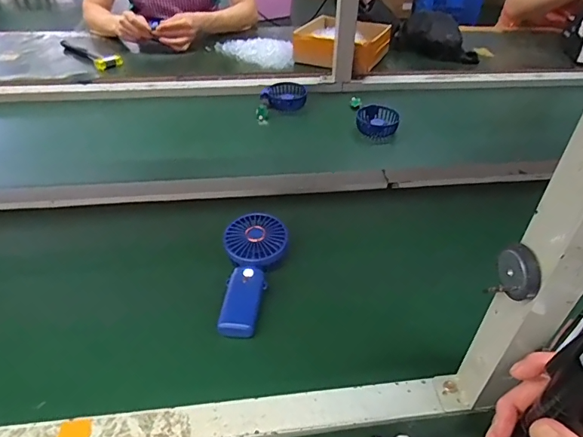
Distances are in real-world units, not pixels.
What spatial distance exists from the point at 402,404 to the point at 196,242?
1.199 ft

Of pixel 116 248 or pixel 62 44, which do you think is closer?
pixel 116 248

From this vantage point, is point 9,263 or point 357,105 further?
point 357,105

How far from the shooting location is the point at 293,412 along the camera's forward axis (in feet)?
1.501

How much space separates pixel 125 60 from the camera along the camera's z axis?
3.768ft

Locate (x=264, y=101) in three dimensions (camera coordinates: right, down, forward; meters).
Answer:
(-0.058, -0.255, 0.953)

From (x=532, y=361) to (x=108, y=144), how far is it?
82.0cm

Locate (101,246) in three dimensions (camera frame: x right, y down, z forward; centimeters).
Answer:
(-27.4, 4.1, 64.9)

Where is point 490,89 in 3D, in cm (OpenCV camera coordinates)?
(50.1, -32.6, 107.6)

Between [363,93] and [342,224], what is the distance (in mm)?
507

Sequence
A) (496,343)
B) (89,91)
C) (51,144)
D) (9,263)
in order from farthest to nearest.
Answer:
1. (89,91)
2. (51,144)
3. (9,263)
4. (496,343)

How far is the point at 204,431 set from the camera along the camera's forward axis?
17.55 inches

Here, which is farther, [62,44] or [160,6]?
[160,6]

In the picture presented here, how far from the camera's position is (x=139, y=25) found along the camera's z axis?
1.103 m

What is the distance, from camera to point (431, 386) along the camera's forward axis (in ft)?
1.551

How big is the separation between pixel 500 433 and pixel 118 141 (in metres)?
0.810

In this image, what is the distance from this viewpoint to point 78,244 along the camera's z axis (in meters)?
0.647

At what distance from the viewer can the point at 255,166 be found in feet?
2.720

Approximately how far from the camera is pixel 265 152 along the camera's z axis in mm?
838

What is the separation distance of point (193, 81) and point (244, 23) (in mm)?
388

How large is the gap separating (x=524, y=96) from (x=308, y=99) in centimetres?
56.4

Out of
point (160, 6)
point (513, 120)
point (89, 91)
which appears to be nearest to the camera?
point (89, 91)

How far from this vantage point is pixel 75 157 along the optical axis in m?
0.863
